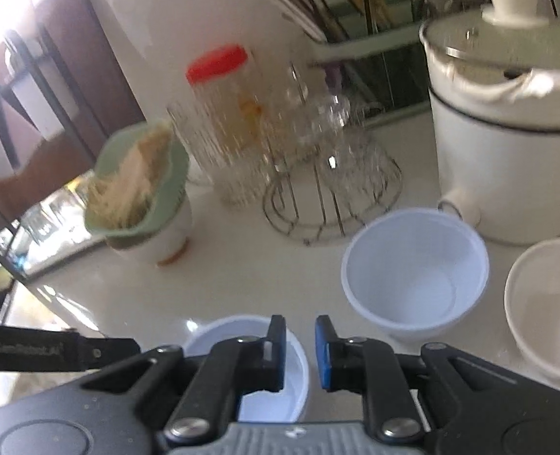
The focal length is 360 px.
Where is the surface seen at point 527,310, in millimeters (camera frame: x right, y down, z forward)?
(206, 69, 244)

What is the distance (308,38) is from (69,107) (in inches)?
13.64

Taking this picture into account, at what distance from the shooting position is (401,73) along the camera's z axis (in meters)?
0.46

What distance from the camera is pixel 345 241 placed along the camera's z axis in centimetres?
37.5

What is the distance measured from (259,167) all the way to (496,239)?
0.984ft

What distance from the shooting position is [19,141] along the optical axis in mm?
406

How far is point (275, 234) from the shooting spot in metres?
0.42

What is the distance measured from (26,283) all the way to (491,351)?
711mm

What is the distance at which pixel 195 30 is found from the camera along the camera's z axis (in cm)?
48.1

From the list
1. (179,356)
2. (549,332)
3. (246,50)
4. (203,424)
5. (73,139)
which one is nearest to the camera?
(203,424)

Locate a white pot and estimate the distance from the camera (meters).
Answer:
[514, 134], 0.216 meters

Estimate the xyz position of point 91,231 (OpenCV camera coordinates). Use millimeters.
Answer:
(-227, 4, 391)

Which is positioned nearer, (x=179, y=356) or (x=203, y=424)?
(x=203, y=424)

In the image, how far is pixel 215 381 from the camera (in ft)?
0.24

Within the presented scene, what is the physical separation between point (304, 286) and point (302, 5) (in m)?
0.34

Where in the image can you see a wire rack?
(330, 200)

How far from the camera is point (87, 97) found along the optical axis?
45.3 centimetres

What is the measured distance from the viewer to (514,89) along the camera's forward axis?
19.1cm

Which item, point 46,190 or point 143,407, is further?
point 46,190
